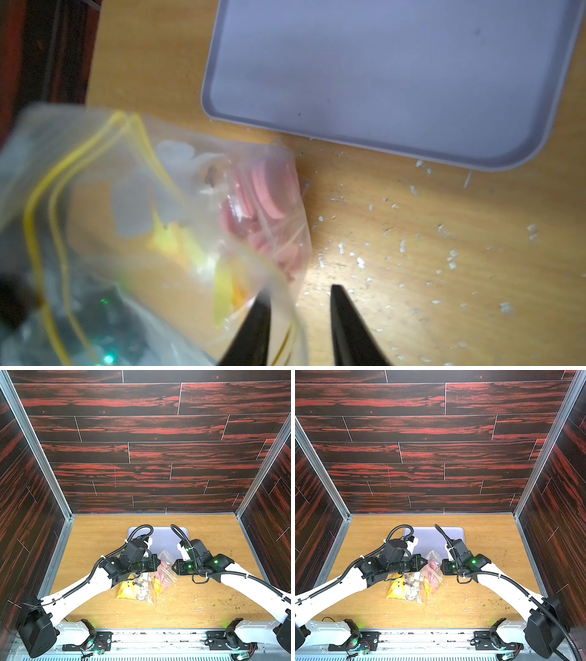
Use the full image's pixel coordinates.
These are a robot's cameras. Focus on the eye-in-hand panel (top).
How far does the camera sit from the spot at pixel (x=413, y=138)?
It's 20.4 centimetres away.

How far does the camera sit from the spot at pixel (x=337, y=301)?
It's 8.2 centimetres away.

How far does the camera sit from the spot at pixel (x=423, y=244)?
It's 19.8 centimetres away.

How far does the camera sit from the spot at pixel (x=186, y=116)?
It's 33.4 centimetres away.

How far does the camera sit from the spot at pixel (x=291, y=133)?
It's 25.3 centimetres away.

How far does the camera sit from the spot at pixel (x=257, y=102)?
It's 27.7 centimetres away.

